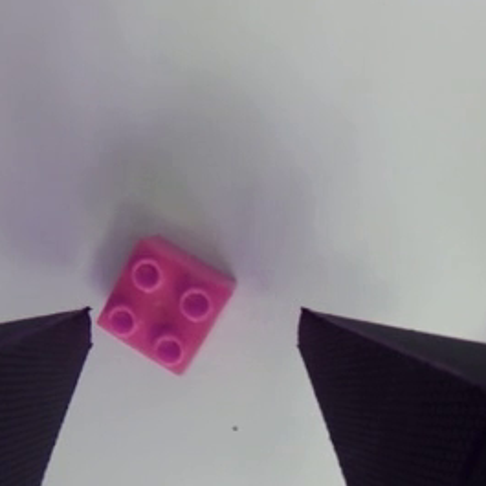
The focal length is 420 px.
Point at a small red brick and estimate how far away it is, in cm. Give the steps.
Position in the image: (167, 303)
Endpoints: (118, 276), (210, 329)
Span in the image = sqrt((210 - 118)^2 + (329 - 276)^2) = 106 px
Actual span: about 3.2 cm
Distance from the camera = focal length * actual span / span in the image = 420 * 3.2 / 106 = 12.7 cm
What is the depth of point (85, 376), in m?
0.143
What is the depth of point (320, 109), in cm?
13.1
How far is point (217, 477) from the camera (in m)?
0.135
